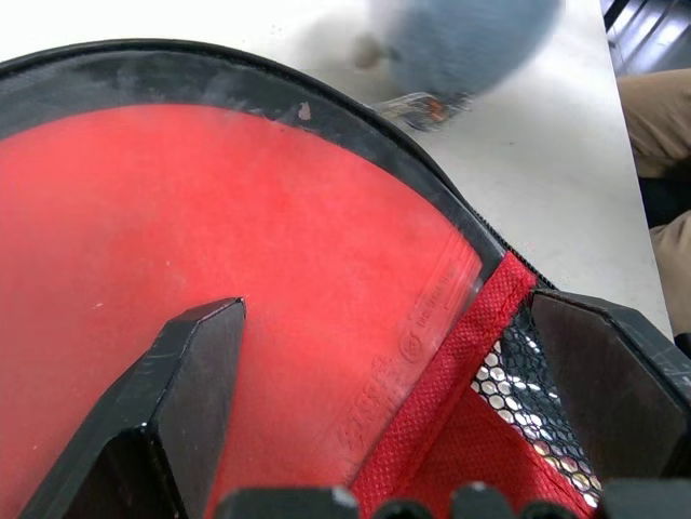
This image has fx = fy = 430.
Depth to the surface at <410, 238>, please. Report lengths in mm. about 128 millimeters
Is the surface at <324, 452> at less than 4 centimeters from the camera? no
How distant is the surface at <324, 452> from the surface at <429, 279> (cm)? about 5.4 centimeters
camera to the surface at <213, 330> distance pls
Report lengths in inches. about 3.4 inches
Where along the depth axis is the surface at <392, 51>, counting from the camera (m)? about 0.208 meters
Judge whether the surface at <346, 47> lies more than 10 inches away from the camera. no
